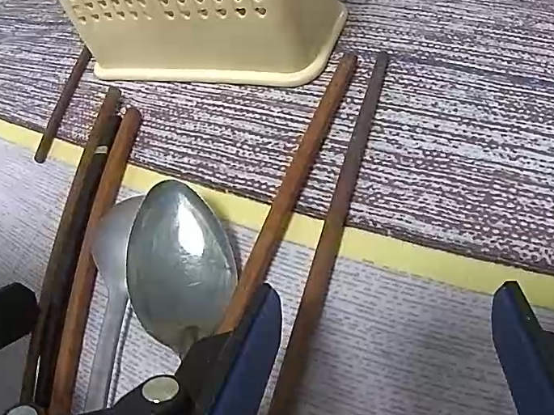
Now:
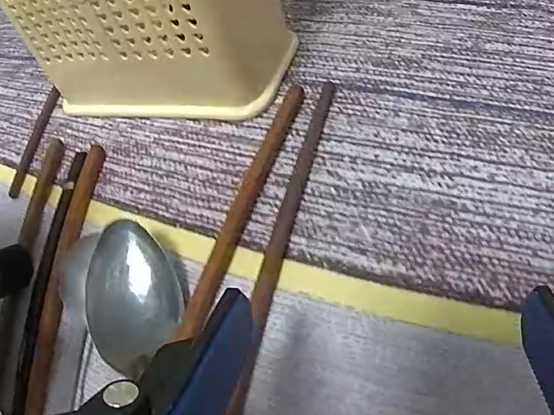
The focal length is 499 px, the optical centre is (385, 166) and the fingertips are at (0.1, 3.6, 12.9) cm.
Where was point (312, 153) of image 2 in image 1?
[370, 121]
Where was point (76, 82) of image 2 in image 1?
[111, 44]
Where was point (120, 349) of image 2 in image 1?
[167, 318]
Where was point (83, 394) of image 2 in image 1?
[120, 369]
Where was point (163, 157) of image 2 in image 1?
[208, 121]
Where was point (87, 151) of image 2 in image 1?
[122, 115]
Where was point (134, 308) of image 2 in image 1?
[183, 274]
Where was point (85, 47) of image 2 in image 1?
[127, 5]
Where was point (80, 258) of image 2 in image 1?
[118, 225]
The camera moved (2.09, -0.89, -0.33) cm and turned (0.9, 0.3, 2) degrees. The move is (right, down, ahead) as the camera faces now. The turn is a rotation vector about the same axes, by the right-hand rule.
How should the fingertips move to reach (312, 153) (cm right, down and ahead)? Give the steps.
In image 1: (370, 121)
Lens distortion: small
With the camera's turn undone = (370, 121) rotated by (-0.9, -0.3, -2) degrees = (366, 129)
Shift in x = 366 − 312 = 54 px
Pixels from centre = 366 − 385 = -19 px
Depth = (focal length × move right − pixels from centre × move ahead) / shift = (499 × 2.09 − (-19) × (-0.33)) / 54 = (1042.91 − 6.27) / 54 = 1036.64 / 54 = 19.2 cm
Right of the camera = (x − centre x) × depth / focal length = (312 − 385) × 19.2 / 499 = -2.8 cm
Down from the camera = (y − centre y) × depth / focal length = (153 − 166) × 19.2 / 499 = -0.5 cm
Offset = (right, down, depth) − fingertips = (-2.8, -0.5, 19.2) − (0.1, 3.6, 12.9) = (-2.9, -4.1, 6.3) cm
If I closed now, would that point be between the fingertips? no
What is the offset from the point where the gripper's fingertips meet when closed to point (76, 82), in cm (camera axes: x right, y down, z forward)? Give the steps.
In image 1: (111, 44)
Lens distortion: too large to triangulate
Depth ≈ 21.4 cm
Right of the camera ≈ -15.6 cm
Down from the camera ≈ -4.3 cm
Offset = (right, down, depth) − fingertips = (-15.6, -4.3, 21.4) − (0.1, 3.6, 12.9) = (-15.7, -7.9, 8.5) cm
If I closed now, would that point be between the fingertips? no
